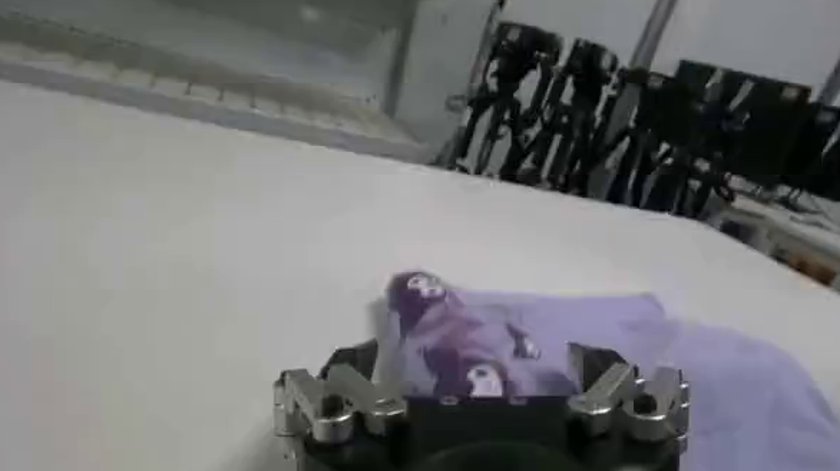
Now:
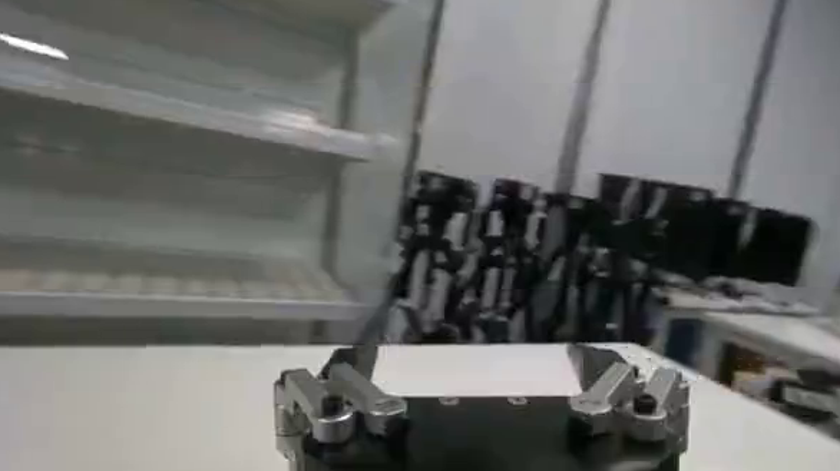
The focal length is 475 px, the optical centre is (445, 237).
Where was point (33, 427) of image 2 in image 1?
[155, 164]
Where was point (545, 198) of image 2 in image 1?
[620, 74]
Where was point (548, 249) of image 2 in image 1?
[612, 130]
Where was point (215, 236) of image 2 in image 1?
[281, 63]
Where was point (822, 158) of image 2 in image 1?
out of view
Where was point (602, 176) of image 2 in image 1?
[683, 63]
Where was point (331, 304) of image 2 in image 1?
[395, 141]
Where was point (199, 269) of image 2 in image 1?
[267, 92]
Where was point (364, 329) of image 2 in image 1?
hidden
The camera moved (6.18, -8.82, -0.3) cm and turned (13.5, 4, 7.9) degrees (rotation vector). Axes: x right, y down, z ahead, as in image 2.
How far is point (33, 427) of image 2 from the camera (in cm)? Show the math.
In image 1: (155, 164)
Lens distortion: small
Corrected for the turn = (155, 164) rotated by (-13.5, -4, -7.9) degrees = (107, 320)
Parallax in y = 320 - 427 = -107 px
Pixels from centre = 320 - 237 = 83 px
Depth = (focal length · move down - pixels from centre · move ahead) / parallax = (475 · (-8.82) - 83 · (-0.3)) / (-107) = (-4189.5 - (-24.9)) / (-107) = -4164.6 / (-107) = 38.9 cm
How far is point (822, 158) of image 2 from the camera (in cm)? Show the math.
In image 1: out of view, so can't triangulate
Estimated depth ≈ 300.2 cm
